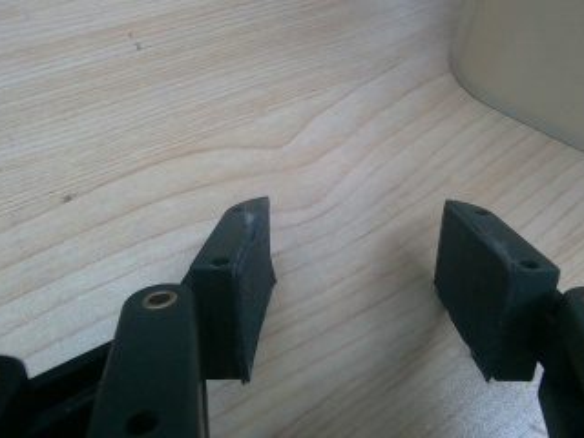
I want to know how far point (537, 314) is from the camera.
Depth: 2.6 inches.
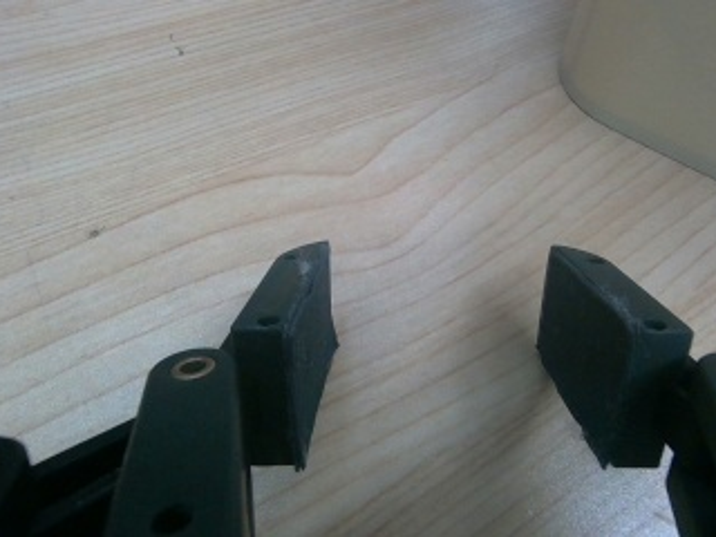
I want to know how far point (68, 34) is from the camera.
Depth: 6.4 inches.
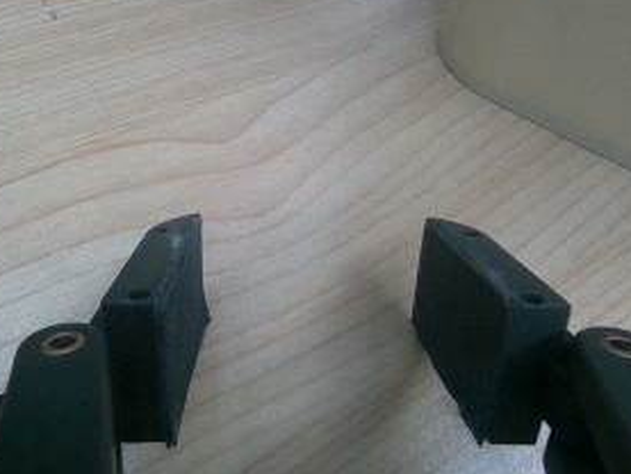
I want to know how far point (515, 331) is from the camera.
Depth: 2.8 inches.
